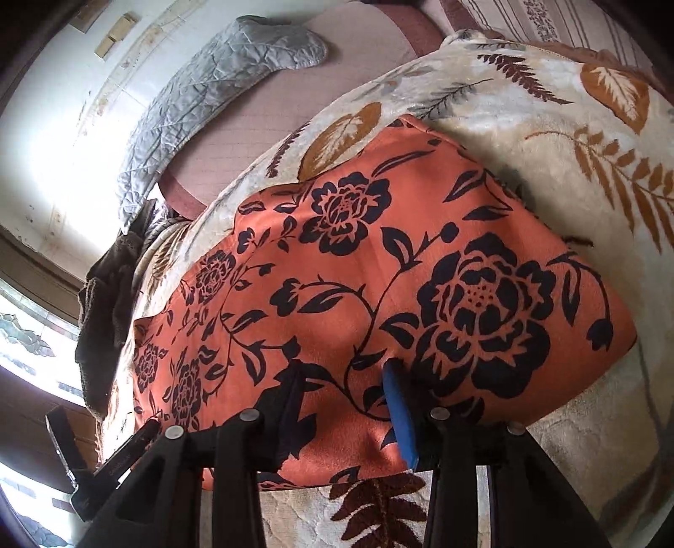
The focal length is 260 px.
The scene depth at pixel (347,243) is 15.9 cm.
Seen from the camera, pixel (346,229) lies at a depth of 16.5 cm.
Of pixel (514,403) and pixel (391,259), the camera is closer to pixel (514,403).
